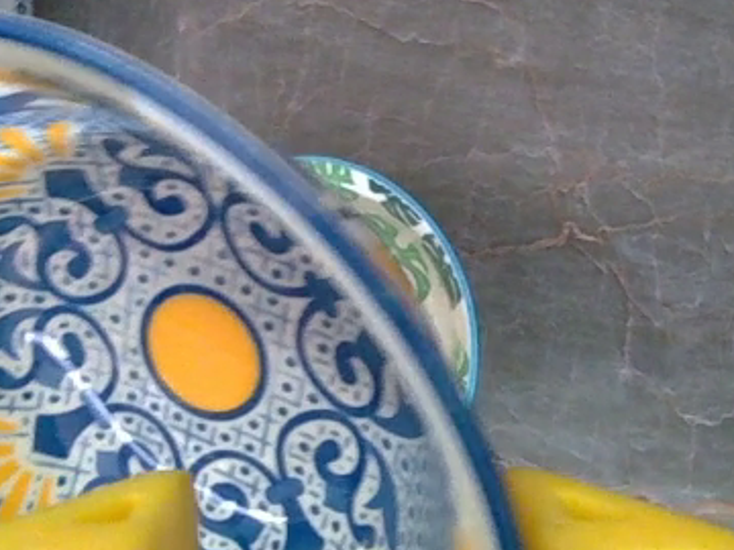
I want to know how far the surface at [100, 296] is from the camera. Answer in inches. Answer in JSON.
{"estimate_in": 5.3}

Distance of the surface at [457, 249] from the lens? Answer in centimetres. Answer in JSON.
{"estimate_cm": 30.6}

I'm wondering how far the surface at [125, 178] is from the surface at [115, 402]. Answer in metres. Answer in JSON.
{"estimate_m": 0.044}

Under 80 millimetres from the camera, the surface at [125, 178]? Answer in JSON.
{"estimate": false}

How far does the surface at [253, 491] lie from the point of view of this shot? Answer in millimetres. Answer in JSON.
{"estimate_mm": 140}

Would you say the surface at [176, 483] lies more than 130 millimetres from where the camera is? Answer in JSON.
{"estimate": false}

